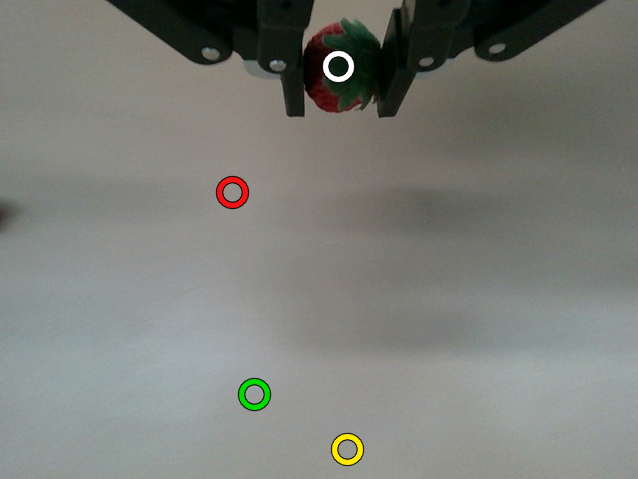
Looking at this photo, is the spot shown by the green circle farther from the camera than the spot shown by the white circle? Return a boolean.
true

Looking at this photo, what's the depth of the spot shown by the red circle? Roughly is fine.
33 centimetres

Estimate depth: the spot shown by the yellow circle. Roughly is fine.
28 centimetres

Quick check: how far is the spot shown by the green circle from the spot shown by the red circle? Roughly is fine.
16 centimetres

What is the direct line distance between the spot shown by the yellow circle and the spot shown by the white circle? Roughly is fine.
26 centimetres

